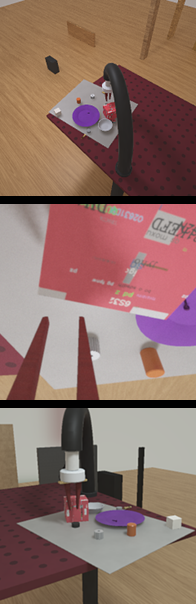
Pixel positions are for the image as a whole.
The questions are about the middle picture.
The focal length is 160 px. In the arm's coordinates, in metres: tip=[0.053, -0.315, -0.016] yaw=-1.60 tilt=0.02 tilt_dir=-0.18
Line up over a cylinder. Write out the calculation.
Cylinder: pixel (151, 363)
Spot straight below the gripper: (68, 282)
Gap right in the image ≈ 0.125 m
Gap up in the image ≈ -0.153 m
Image right, in the arm's axes = (cos(yaw), sin(yaw)) = (cos(-1.60), sin(-1.60)) = (-0.029, -1.000)
Image up, in the arm's axes = (-sin(yaw), cos(yaw)) = (1.000, -0.029)
Move = gap right × image right + gap up × image up = 0.125 × (-0.029, -1.000) + (-0.153) × (1.000, -0.029) = (-0.157, -0.121) m
Goal = tip + move = (0.053, -0.315) + (-0.157, -0.121) = (-0.104, -0.436) m
Distance to move = √((-0.157)² + (-0.121)²) = 0.198 m
Lined up already (within 0.02 m)? 0.198 ≥ 0.02, so no
